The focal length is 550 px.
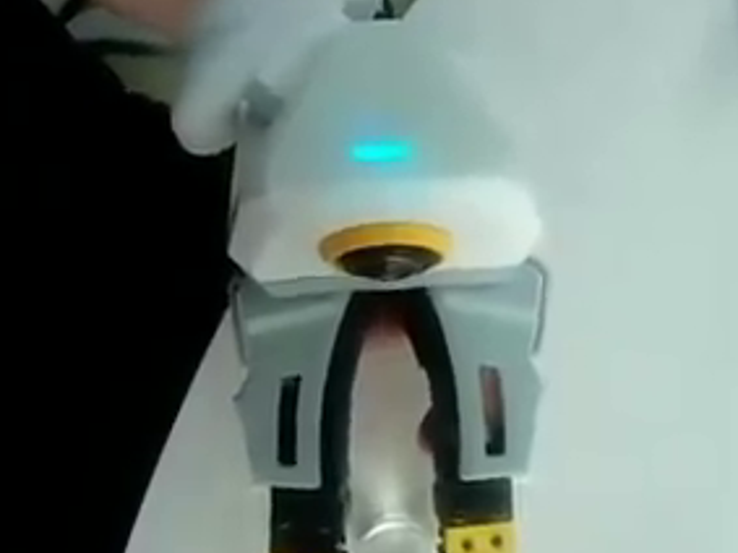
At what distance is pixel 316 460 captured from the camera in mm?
154

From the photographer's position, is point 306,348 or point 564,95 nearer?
point 306,348

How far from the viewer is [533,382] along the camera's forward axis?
0.510 ft

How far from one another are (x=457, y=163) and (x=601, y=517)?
183mm

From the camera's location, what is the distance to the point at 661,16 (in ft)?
0.849

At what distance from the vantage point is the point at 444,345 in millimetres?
160

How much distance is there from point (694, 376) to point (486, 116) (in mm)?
183

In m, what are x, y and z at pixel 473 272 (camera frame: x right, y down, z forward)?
(0.029, -0.001, 0.152)

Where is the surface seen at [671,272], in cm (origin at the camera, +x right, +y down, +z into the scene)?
(13.7, -0.7, 22.7)

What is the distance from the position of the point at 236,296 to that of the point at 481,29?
0.188 meters

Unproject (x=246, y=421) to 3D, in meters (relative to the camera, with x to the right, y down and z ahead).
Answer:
(-0.037, 0.042, 0.159)

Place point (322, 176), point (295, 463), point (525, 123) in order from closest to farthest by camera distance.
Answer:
1. point (322, 176)
2. point (295, 463)
3. point (525, 123)

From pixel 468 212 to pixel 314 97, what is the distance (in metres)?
0.037

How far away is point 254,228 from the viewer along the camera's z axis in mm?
112

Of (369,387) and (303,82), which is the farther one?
(369,387)

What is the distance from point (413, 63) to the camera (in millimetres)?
105

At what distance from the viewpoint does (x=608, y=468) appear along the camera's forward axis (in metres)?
0.211

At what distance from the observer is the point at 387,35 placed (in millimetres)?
108

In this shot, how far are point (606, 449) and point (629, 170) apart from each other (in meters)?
0.130

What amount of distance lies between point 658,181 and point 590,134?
39 mm

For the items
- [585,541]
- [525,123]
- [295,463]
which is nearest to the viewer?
[295,463]

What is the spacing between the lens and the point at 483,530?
5.72 inches

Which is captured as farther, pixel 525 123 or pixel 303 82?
pixel 525 123
